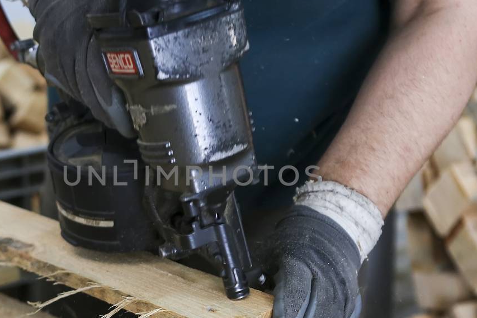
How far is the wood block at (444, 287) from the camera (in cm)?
228.5
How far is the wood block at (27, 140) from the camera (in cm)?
310.2
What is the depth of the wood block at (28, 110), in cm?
311.5
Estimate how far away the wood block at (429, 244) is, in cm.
232.0
